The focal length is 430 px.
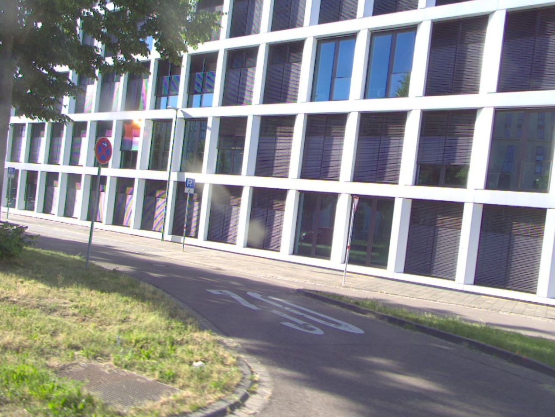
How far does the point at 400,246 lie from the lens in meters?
17.0

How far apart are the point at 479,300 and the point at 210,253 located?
12.1m

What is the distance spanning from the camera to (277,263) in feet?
61.8

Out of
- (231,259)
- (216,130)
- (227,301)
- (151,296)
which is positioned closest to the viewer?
(151,296)

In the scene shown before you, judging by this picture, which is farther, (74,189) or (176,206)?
(74,189)

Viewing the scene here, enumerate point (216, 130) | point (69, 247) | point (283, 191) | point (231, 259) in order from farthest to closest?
point (216, 130) > point (283, 191) > point (231, 259) > point (69, 247)

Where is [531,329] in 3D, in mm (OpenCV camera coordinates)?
(6160, 2812, 9940)

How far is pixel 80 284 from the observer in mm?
8177

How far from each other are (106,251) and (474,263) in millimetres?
14024

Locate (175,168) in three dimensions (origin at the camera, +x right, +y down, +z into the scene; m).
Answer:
(-5.69, -2.12, 24.71)

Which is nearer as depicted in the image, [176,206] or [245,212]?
[245,212]

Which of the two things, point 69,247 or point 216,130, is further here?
point 216,130

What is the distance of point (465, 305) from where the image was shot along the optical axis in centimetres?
1253

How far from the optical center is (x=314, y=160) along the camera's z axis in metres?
19.8

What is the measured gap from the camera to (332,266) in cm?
1849

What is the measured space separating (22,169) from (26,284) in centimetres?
3068

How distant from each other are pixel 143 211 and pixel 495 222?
19325mm

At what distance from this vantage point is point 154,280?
10540 mm

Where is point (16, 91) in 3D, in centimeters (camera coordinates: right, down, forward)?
(-580, -247, 1015)

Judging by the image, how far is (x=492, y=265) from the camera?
1514 centimetres

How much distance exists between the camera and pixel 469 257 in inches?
606

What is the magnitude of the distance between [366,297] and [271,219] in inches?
363

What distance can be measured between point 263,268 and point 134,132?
14.9 m
